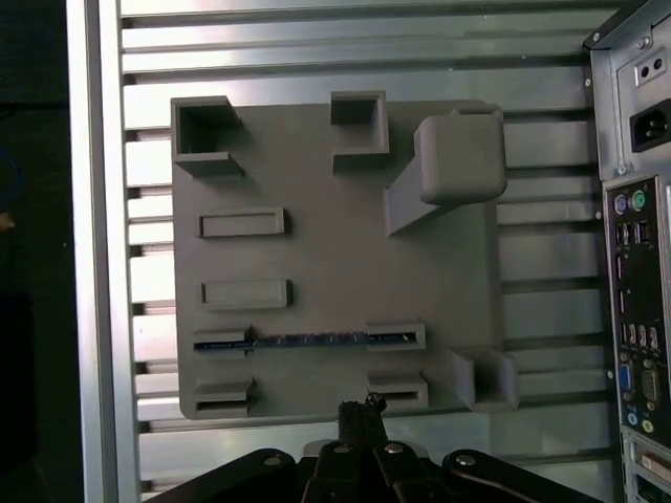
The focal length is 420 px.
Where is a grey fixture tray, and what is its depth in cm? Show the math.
Location: (308, 309)
Opposite edges: (175, 261), (497, 247)
Apparent size = sqrt((497 - 175)^2 + (261 - 247)^2) = 322 px
Real size ≈ 21.6 cm
Depth = focal length * real size / apparent size = 420 * 21.6 / 322 = 28.2 cm
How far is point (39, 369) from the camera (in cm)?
108.5
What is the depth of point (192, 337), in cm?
25.0
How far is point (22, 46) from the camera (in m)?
1.120
